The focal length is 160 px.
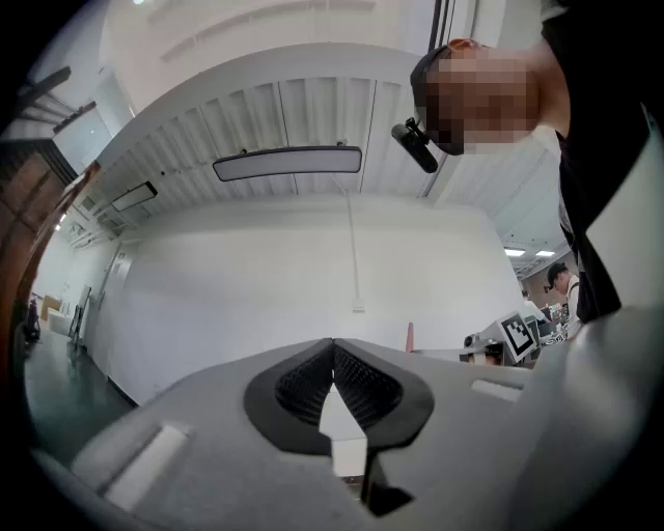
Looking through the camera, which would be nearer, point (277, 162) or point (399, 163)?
point (277, 162)

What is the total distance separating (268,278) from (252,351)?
60.7 centimetres

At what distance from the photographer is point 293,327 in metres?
1.120

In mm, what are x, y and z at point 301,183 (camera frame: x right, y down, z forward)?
(-367, -951, 1704)

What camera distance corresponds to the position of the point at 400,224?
5.230ft

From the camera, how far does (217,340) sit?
1041 mm

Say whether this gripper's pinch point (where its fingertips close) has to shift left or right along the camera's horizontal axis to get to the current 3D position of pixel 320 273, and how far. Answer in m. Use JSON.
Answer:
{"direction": "left", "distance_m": 0.115}

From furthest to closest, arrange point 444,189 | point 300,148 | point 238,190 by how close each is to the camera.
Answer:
point 238,190 → point 444,189 → point 300,148

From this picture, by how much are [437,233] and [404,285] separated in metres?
0.810

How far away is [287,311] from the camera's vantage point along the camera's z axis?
46.29 inches

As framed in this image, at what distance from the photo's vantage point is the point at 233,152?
4.210ft

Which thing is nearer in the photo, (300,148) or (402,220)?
(300,148)

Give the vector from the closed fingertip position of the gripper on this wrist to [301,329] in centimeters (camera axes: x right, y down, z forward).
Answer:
(-24.3, 44.1, 100.5)

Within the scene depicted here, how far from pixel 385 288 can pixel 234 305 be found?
4.215 feet

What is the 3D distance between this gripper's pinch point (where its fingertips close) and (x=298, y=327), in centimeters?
113.2

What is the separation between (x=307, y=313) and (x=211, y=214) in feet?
6.028

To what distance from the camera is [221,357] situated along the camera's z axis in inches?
38.68

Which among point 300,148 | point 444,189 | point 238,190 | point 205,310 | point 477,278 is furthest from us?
point 238,190

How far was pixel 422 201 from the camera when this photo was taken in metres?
1.791

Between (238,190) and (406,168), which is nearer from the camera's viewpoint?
(406,168)

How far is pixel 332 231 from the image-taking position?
5.046 ft

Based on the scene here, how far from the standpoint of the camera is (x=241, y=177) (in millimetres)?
1185

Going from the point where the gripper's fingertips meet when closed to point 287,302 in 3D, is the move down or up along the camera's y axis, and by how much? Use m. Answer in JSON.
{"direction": "down", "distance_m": 0.257}

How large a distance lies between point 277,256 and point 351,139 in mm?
1328

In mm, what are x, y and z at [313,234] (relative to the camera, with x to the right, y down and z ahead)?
(-185, -286, 1523)

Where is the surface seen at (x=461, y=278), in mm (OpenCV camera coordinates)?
(1278, 147, 1299)

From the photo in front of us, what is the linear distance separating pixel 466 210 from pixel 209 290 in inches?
129.35
